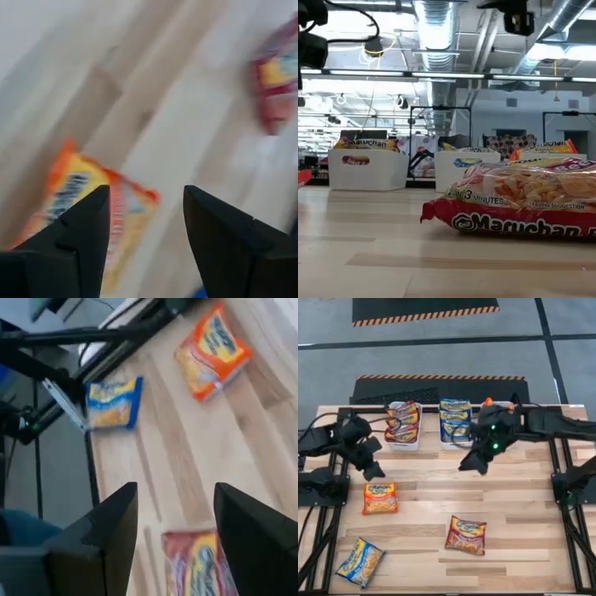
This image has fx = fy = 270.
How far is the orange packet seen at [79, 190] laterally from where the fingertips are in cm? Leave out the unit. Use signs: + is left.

+4.4

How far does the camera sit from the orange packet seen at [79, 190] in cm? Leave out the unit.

20.5

